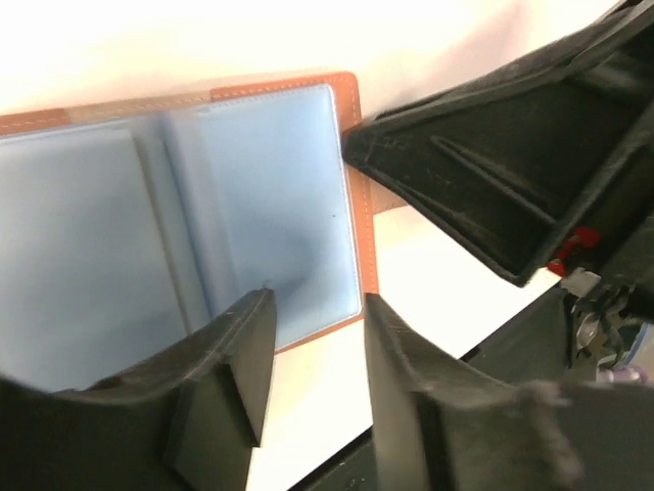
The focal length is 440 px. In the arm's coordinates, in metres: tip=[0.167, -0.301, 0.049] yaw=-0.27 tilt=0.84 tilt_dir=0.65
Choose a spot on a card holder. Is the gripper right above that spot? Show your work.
Card holder: at (89, 232)
Spot straight below the gripper: (282, 279)
Gap right in the image: about -0.063 m
Gap up in the image: about 0.025 m
Image right, in the arm's axes = (cos(yaw), sin(yaw)) = (cos(-0.27), sin(-0.27)) = (0.964, -0.267)
Image up, in the arm's axes = (-sin(yaw), cos(yaw)) = (0.267, 0.964)
Move = gap right * image right + gap up * image up = -0.063 * (0.964, -0.267) + 0.025 * (0.267, 0.964) = (-0.054, 0.041) m
Target = tip + move = (0.167, -0.301) + (-0.054, 0.041) = (0.113, -0.260) m
Length of the move = sqrt((-0.054)^2 + 0.041^2) = 0.068 m
Lined up (within 0.02 m)? 0.068 >= 0.02, so no
